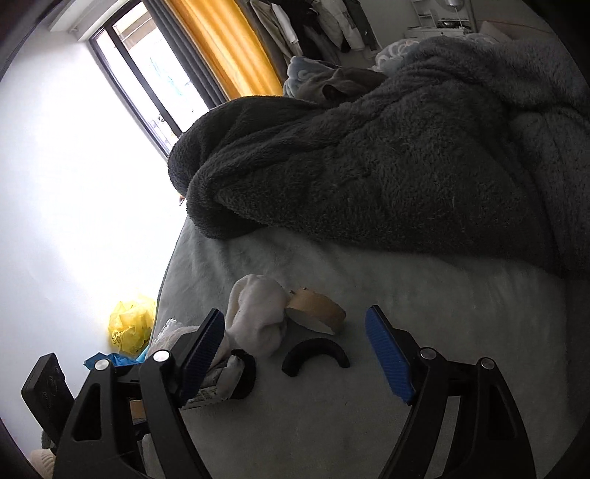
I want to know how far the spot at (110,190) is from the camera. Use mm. 1157
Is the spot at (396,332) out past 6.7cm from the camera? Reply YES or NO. YES
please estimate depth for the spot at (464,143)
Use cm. 14.3
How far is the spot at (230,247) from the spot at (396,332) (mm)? 274
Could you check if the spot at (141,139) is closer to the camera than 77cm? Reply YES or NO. NO
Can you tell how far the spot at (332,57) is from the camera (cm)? 127.2
